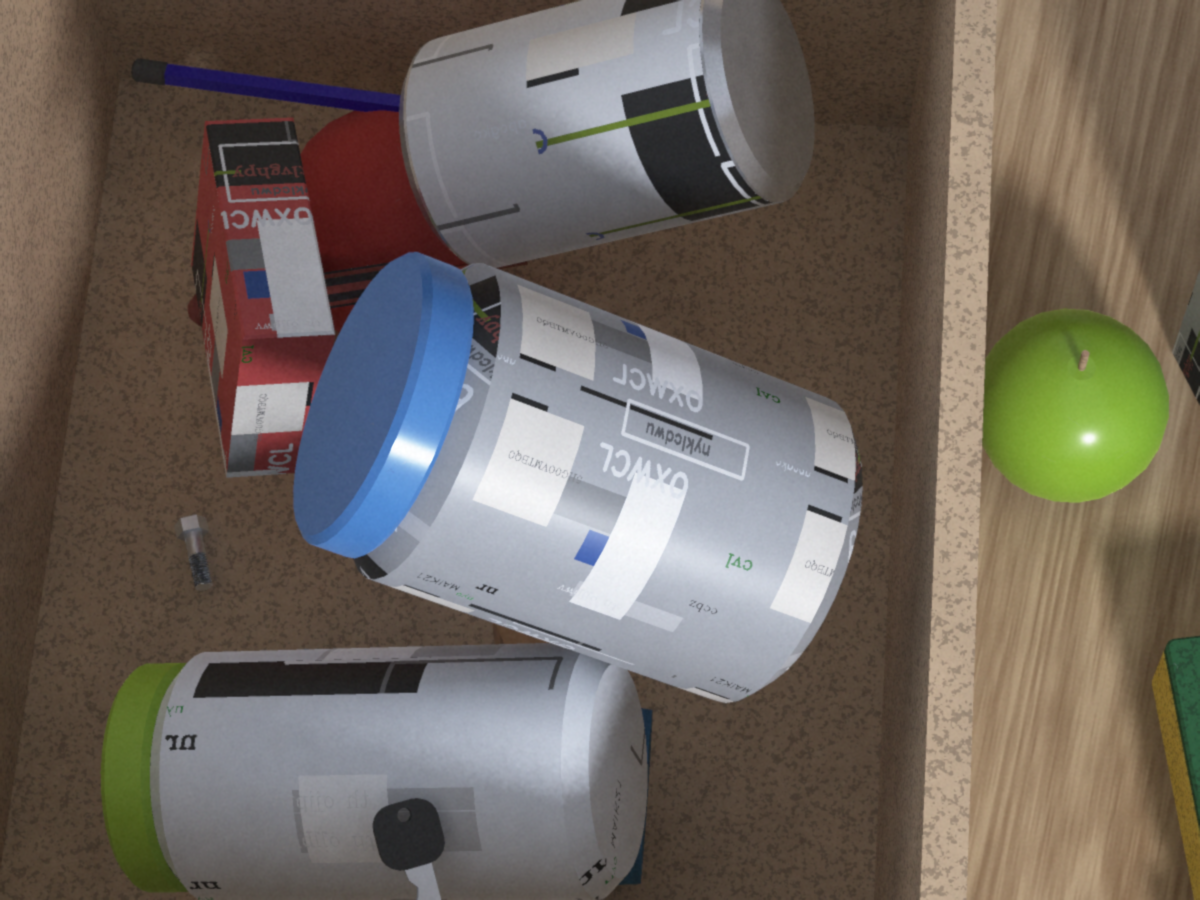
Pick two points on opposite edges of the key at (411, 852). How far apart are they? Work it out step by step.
Physical size ≈ 1.7 cm
Endpoints: (382, 860), (444, 844)
Size in the image = √((444 − 382)² + (860 − 844)²) = 64 px
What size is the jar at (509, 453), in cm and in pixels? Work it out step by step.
Physical size ≈ 15.3 cm
Endpoints: (319, 379), (840, 582)
Size in the image = √((840 − 319)² + (582 − 379)²) = 559 px
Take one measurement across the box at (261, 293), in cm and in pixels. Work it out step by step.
Physical size ≈ 11.0 cm
Endpoints: (233, 120), (291, 472)
Size in the image = √((291 − 233)² + (472 − 120)²) = 357 px
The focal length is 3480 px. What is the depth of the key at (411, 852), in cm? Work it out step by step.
Depth = focal length × physical size / size in the image = 3480 × 1.7 / 64 = 92.4 cm
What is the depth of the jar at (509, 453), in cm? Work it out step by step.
Depth = focal length × physical size / size in the image = 3480 × 15.3 / 559 = 95.2 cm
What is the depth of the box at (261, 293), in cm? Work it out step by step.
Depth = focal length × physical size / size in the image = 3480 × 11.0 / 357 = 107.2 cm
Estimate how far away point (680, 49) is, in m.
1.022
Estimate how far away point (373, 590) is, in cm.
114.4
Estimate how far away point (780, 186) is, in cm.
104.3
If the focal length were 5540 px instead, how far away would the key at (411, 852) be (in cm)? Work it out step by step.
Depth = focal length × physical size / size in the image = 5540 × 1.7 / 64 = 147.2 cm
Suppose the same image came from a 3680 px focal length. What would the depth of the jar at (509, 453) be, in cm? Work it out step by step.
Depth = focal length × physical size / size in the image = 3680 × 15.3 / 559 = 100.7 cm
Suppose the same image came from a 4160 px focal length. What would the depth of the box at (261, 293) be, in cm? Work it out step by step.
Depth = focal length × physical size / size in the image = 4160 × 11.0 / 357 = 128.2 cm
